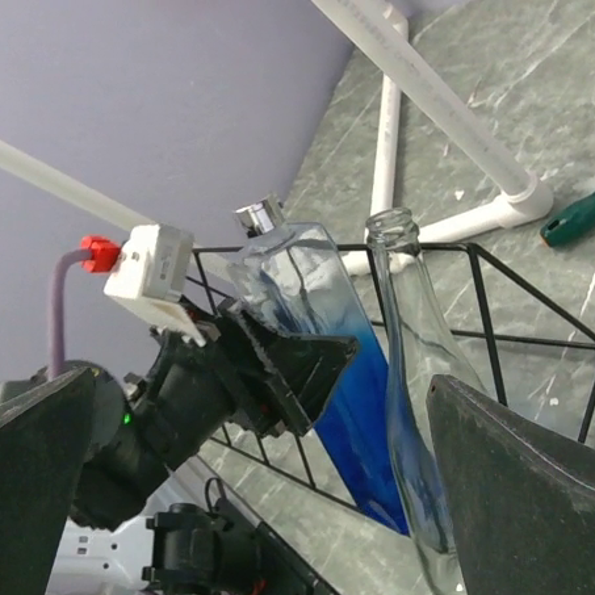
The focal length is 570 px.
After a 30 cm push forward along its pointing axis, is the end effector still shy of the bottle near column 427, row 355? No
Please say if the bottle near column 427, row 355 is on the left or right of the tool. right
